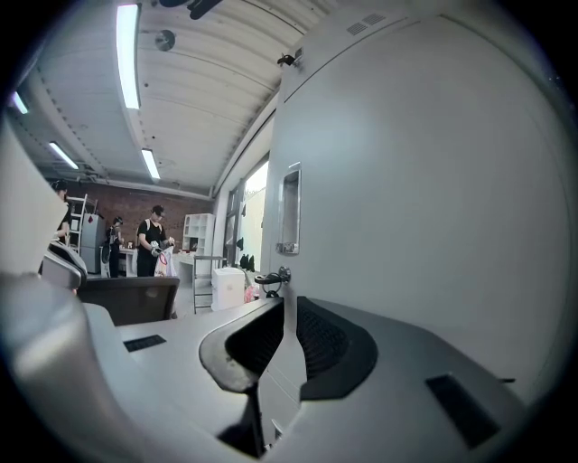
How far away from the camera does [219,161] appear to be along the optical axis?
2.590 m

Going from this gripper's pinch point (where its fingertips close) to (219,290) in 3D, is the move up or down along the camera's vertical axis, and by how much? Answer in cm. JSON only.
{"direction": "down", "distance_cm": 50.8}

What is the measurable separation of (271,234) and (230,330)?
0.133 m

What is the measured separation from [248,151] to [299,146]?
222.0cm

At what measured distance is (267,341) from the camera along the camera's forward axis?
0.258 feet

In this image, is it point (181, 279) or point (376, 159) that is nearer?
point (376, 159)

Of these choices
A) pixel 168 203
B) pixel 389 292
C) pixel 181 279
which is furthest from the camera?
pixel 168 203

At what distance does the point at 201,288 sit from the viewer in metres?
2.617

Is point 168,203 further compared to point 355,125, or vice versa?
point 168,203

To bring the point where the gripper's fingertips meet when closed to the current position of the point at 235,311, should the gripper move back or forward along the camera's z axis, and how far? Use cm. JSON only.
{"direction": "back", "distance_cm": 3.0}

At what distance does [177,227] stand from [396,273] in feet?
15.066

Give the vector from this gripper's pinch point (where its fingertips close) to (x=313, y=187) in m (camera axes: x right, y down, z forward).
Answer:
(0.032, -0.097, 0.028)

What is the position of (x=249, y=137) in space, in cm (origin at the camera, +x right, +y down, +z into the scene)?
(-59.4, -138.9, 176.0)

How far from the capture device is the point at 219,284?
3.780ft

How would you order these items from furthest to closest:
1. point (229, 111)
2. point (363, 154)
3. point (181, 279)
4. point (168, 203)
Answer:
point (168, 203), point (181, 279), point (229, 111), point (363, 154)

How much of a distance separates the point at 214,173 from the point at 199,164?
47.4 cm

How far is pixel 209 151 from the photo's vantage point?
223.5cm

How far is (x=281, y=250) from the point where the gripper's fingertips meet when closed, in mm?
58

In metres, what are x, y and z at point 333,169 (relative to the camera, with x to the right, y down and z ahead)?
(0.042, -0.058, 0.119)

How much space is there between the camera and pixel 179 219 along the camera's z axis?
3317mm

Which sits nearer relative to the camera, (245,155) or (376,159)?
(376,159)

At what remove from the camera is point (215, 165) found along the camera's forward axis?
274.4 centimetres

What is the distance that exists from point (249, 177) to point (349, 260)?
2.801 meters

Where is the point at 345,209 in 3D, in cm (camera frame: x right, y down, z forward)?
(4.6, -1.8, 10.7)

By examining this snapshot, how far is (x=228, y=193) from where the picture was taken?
343.7 cm

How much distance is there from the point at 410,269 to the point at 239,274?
4.572 ft

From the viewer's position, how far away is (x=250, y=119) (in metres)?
1.618
